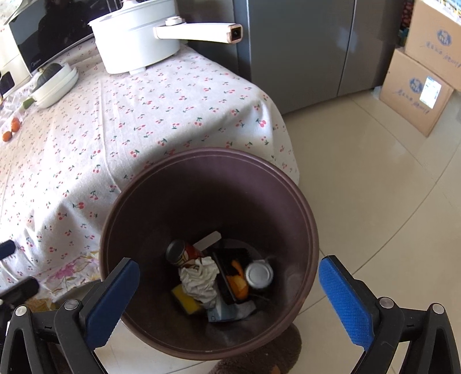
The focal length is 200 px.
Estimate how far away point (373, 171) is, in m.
0.524
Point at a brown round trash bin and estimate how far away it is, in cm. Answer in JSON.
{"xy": [201, 152], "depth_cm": 28.0}
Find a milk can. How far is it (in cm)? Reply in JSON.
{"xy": [259, 274], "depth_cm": 36.8}
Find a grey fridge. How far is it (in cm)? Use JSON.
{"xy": [302, 49], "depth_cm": 47.3}
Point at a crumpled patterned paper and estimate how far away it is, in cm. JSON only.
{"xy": [198, 279], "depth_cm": 34.7}
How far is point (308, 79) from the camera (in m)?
0.564
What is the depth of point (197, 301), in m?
0.343
